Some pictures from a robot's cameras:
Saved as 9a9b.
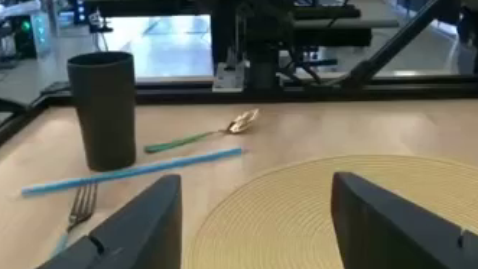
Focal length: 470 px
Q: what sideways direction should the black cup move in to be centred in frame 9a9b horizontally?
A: Right
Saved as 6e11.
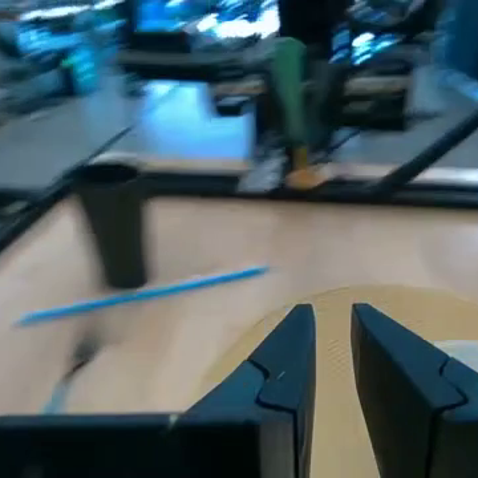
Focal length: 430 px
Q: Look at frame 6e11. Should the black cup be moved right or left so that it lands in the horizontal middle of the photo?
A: Right
